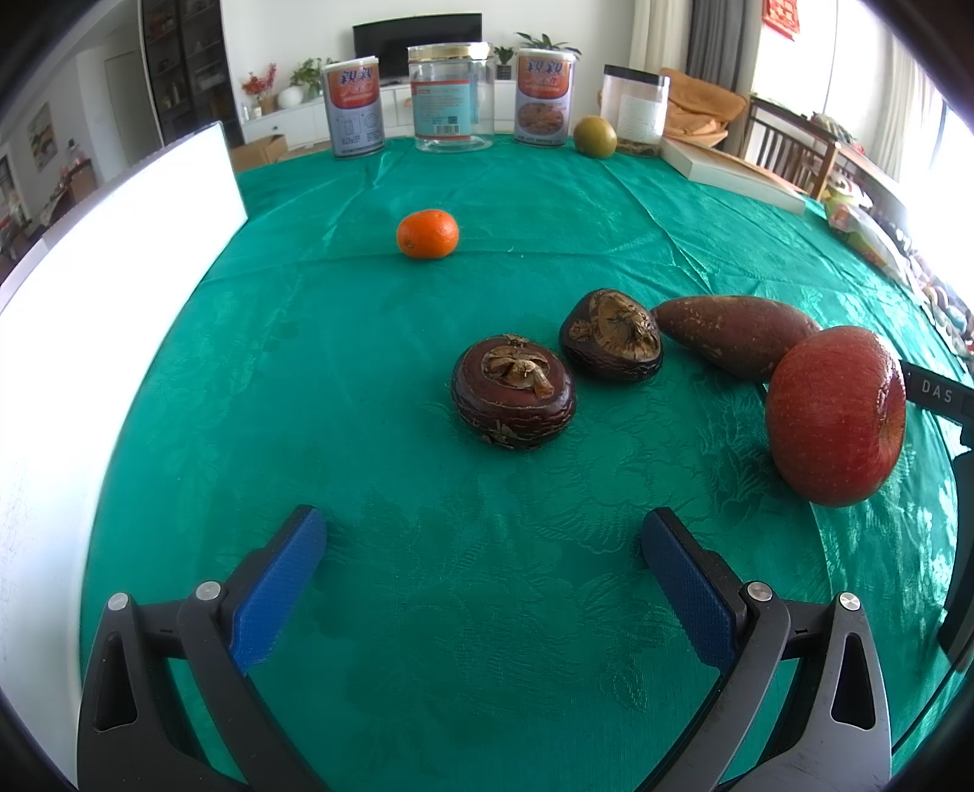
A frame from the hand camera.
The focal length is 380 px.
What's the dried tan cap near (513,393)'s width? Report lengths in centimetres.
4.2 centimetres
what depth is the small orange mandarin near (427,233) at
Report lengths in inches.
7.2 inches
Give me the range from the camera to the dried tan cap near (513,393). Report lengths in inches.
4.6 inches
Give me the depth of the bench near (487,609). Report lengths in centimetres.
9.7 centimetres
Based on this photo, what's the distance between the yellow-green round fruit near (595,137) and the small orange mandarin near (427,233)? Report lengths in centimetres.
27.4 centimetres
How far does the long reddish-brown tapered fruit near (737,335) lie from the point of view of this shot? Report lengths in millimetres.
130 millimetres
